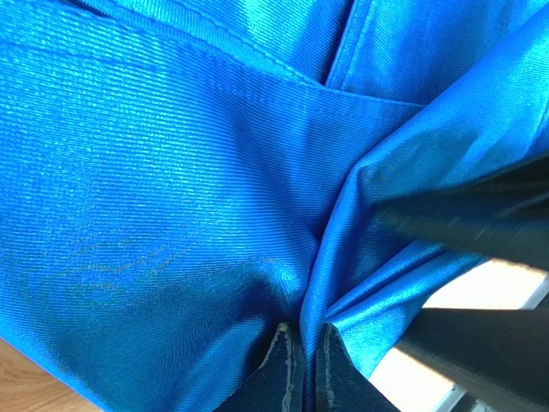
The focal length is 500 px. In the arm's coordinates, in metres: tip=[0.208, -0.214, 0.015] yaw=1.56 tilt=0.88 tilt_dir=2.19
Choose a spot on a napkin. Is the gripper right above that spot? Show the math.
Napkin: pixel (104, 201)
Spot straight below the gripper: (289, 326)
Error right in the image ~ -0.052 m
Error up in the image ~ 0.049 m
Image right, in the arm's axes = (cos(yaw), sin(yaw)) = (cos(1.56), sin(1.56)) = (0.011, 1.000)
Image up, in the arm's axes = (-sin(yaw), cos(yaw)) = (-1.000, 0.011)
Move = error right * image right + error up * image up = -0.052 * (0.011, 1.000) + 0.049 * (-1.000, 0.011) = (-0.050, -0.051) m
New position = tip + move = (0.208, -0.214) + (-0.050, -0.051) = (0.158, -0.265) m
Length of the move = sqrt((-0.050)**2 + (-0.051)**2) = 0.071 m
Lined up (within 0.02 m)? 0.071 >= 0.02, so no
